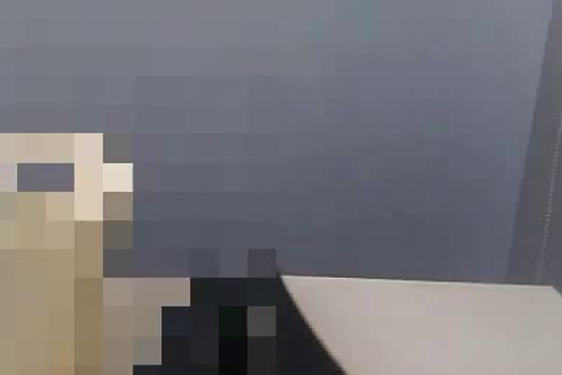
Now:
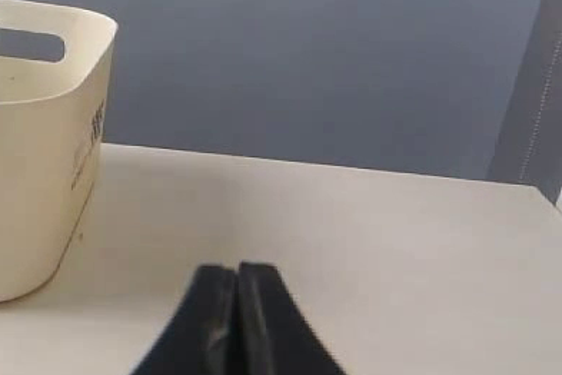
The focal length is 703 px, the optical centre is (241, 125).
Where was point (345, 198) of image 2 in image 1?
[360, 313]
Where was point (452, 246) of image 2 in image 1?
[473, 358]
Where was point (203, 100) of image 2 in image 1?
[212, 219]
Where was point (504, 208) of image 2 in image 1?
[522, 312]
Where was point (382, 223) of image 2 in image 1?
[399, 338]
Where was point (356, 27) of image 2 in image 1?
[357, 137]
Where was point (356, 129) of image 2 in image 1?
[367, 237]
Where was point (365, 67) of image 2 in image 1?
[369, 175]
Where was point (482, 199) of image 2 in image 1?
[499, 304]
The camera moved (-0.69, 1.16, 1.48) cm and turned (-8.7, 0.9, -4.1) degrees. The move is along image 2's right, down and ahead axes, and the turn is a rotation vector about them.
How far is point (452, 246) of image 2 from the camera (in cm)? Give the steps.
Same point in image 1: (473, 358)
Lens distortion: small
Without the rotation = (473, 358) rotated by (8.7, -0.9, 4.1) degrees = (439, 258)
Parallax in x = 439 - 452 = -13 px
Pixels from centre = 439 - 241 = 198 px
Depth = (focal length * move right - pixels from centre * move ahead) / parallax = (703 * (-0.69) - 198 * 1.48) / (-13) = (-485.07 - 293.04) / (-13) = -778.11 / (-13) = 59.9 cm
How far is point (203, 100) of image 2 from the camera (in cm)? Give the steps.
Same point in image 1: (212, 219)
Lens distortion: small
Without the rotation = (212, 219) rotated by (8.7, -0.9, 4.1) degrees = (198, 109)
Parallax in y = 109 - 100 = 9 px, too small to triangulate
Depth by eye ~ 97.8 cm
